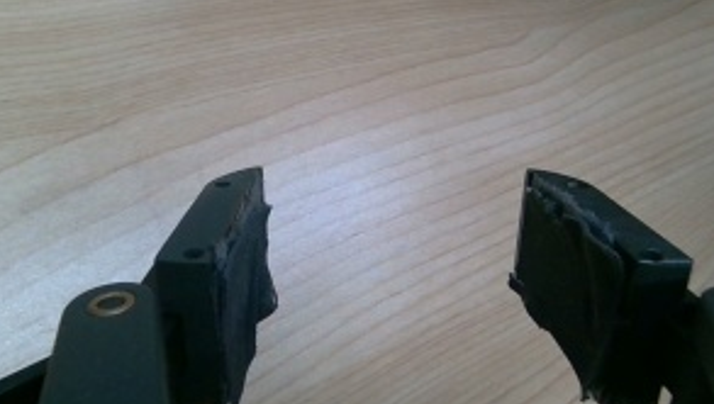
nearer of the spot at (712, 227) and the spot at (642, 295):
The spot at (642, 295)
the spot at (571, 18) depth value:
23.2 centimetres
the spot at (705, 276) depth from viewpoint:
19.8 centimetres
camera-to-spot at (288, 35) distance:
17.7 centimetres
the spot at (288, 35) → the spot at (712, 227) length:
17.8 centimetres
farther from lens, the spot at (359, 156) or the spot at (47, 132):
The spot at (359, 156)
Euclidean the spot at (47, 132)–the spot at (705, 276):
22.4 centimetres
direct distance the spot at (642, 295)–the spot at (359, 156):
10.6 centimetres
